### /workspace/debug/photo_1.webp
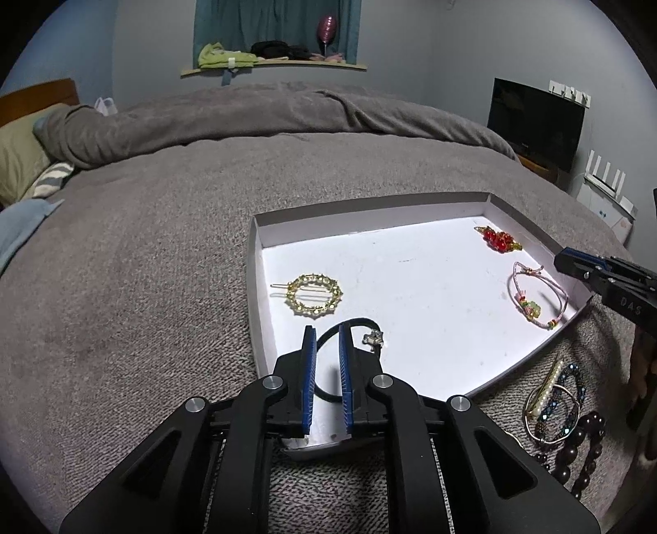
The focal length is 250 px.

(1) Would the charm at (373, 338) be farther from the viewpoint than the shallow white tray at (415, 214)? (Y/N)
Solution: N.
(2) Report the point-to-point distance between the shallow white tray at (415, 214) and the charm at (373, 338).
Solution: Close to 16.2 cm.
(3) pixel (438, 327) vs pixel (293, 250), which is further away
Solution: pixel (293, 250)
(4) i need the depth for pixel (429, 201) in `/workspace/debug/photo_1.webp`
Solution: About 25.7 cm.
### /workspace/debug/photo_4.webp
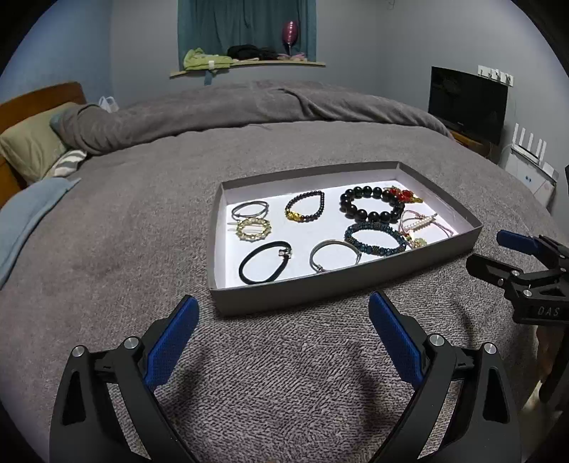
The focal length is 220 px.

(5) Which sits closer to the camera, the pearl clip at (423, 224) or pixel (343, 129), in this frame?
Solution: The pearl clip at (423, 224) is nearer the lens.
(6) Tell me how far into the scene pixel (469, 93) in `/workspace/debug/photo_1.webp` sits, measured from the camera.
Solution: The camera is 148.3 cm from pixel (469, 93) in `/workspace/debug/photo_1.webp`.
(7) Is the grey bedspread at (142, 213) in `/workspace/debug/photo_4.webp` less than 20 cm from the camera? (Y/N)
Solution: N.
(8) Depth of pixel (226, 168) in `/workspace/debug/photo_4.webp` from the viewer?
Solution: Maybe 39.8 cm.
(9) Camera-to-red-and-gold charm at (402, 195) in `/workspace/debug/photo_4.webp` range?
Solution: 27.6 cm or so.
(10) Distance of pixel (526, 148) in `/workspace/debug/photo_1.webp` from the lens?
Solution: Maybe 107.7 cm.
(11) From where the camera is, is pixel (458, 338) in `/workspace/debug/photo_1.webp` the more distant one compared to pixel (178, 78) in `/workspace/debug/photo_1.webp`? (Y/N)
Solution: N.
